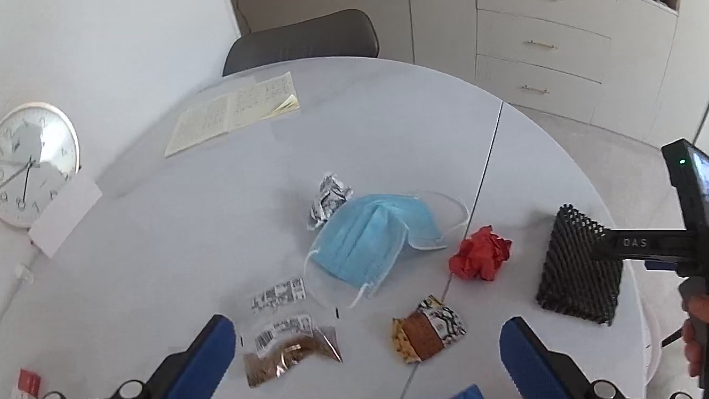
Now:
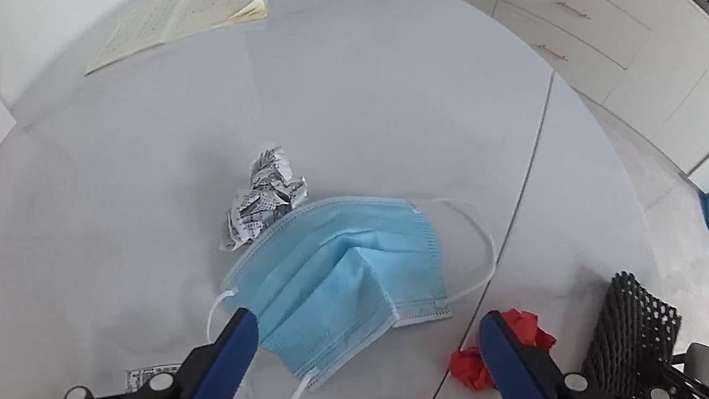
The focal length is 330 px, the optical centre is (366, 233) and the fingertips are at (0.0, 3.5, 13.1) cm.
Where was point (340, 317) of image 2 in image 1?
[380, 243]
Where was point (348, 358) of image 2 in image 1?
[388, 271]
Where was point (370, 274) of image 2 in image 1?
[393, 215]
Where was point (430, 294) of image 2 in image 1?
[431, 236]
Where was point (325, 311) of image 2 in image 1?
[371, 240]
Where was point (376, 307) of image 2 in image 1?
[401, 233]
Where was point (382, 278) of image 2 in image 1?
[398, 217]
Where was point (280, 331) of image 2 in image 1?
[346, 263]
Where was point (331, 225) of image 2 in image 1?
[368, 200]
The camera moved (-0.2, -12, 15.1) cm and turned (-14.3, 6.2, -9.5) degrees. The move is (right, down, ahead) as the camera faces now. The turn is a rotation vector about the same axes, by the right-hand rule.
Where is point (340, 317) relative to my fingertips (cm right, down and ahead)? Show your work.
Same point in image 1: (380, 243)
Lens distortion: small
Corrected for the turn = (380, 243) rotated by (14.3, -6.2, 9.5) degrees = (349, 159)
Shift in y = 159 - 317 = -158 px
Pixels from centre = 159 - 233 = -74 px
Depth = (focal length * move down - pixels from centre * move ahead) / shift = (330 * (-12) - (-74) * 15.1) / (-158) = (-3960 - (-1117.4)) / (-158) = -2842.6 / (-158) = 18.0 cm
Right of the camera = (x - centre x) * depth / focal length = (340 - 366) * 18.0 / 330 = -1.4 cm
Down from the camera = (y - centre y) * depth / focal length = (317 - 233) * 18.0 / 330 = 4.6 cm
Offset = (right, down, depth) - fingertips = (-1.4, 4.6, 18.0) - (0.0, 3.5, 13.1) = (-1.4, 1.1, 4.9) cm
Would closing now pinch that exact spot? no
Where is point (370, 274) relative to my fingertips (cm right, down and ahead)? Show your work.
Same point in image 1: (393, 215)
Lens distortion: small
Corrected for the turn = (393, 215) rotated by (14.3, -6.2, 9.5) degrees = (367, 132)
Shift in y = 132 - 274 = -142 px
Pixels from centre = 132 - 233 = -101 px
Depth = (focal length * move down - pixels from centre * move ahead) / shift = (330 * (-12) - (-101) * 15.1) / (-142) = (-3960 - (-1525.1)) / (-142) = -2434.9 / (-142) = 17.1 cm
Right of the camera = (x - centre x) * depth / focal length = (370 - 366) * 17.1 / 330 = 0.2 cm
Down from the camera = (y - centre y) * depth / focal length = (274 - 233) * 17.1 / 330 = 2.1 cm
Offset = (right, down, depth) - fingertips = (0.2, 2.1, 17.1) - (0.0, 3.5, 13.1) = (0.2, -1.4, 4.0) cm
Would closing now pinch that exact spot? no
